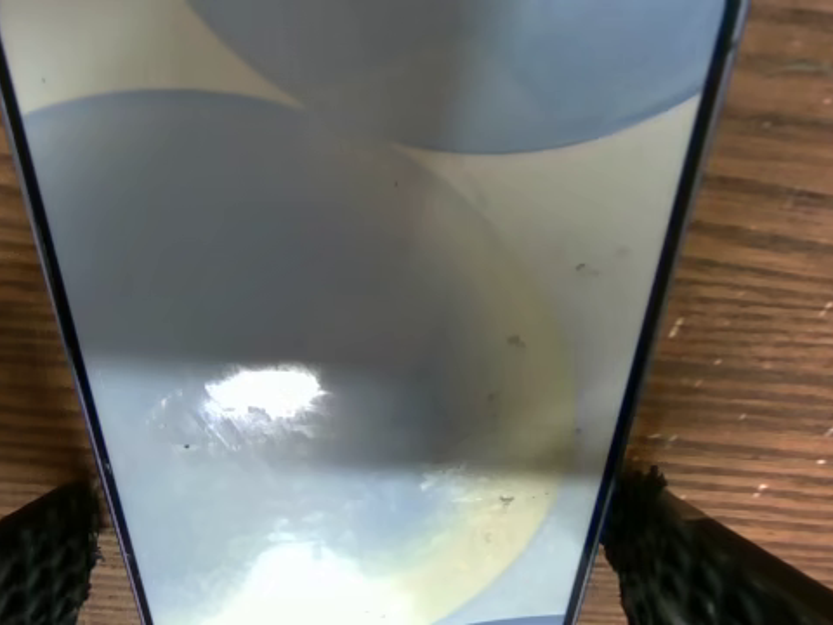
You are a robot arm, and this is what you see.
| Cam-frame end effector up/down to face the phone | up |
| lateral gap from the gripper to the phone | right: 4 millimetres |
